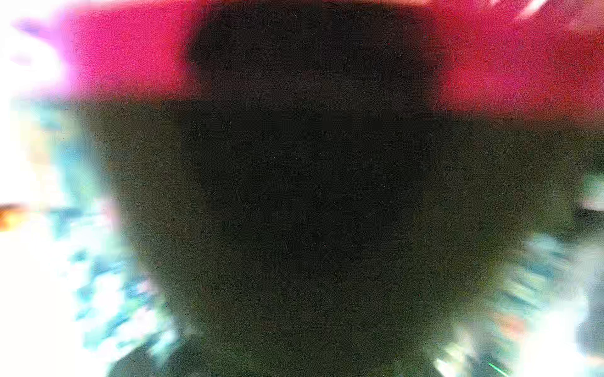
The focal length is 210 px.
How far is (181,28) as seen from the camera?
45mm

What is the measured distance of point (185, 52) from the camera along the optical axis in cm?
4.3
